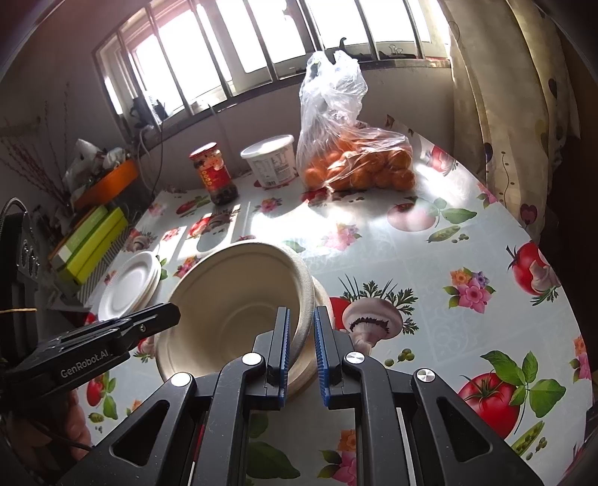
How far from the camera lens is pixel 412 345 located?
0.170 metres

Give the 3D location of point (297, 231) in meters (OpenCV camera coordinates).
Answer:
(-0.001, -0.033, 0.334)

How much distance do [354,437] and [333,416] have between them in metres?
0.026

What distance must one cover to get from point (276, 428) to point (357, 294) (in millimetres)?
151

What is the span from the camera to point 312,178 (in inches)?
15.44

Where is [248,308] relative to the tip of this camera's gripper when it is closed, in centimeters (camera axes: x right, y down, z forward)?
(-4.6, 1.1, 6.7)

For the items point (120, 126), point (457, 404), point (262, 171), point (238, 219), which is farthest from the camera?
point (120, 126)

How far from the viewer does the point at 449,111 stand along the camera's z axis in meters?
0.459

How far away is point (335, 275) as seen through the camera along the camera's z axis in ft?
0.833

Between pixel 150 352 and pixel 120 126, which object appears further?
pixel 120 126

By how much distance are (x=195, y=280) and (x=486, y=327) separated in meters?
0.269

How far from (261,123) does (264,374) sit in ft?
2.142

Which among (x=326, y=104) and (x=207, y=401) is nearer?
(x=207, y=401)

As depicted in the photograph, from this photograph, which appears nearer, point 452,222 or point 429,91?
point 452,222

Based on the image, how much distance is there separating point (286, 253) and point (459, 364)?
170 mm

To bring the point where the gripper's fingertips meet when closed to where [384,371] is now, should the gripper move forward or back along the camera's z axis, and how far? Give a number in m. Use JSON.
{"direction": "back", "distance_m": 0.060}

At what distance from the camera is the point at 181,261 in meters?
0.376

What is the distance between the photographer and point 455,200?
281mm

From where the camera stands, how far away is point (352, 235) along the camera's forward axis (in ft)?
0.966

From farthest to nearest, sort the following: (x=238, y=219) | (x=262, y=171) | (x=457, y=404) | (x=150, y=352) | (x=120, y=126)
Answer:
(x=120, y=126) → (x=262, y=171) → (x=238, y=219) → (x=150, y=352) → (x=457, y=404)

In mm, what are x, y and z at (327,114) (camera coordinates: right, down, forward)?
(48, -234, 331)

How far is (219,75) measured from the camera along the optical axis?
1.570ft

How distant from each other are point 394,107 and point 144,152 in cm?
82.0

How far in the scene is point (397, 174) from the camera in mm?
323

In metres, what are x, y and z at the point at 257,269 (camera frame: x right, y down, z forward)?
(-0.034, 0.013, 0.188)

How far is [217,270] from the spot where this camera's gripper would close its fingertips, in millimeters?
100

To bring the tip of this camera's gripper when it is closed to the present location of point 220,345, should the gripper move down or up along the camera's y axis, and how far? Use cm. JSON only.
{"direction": "down", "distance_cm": 4.3}
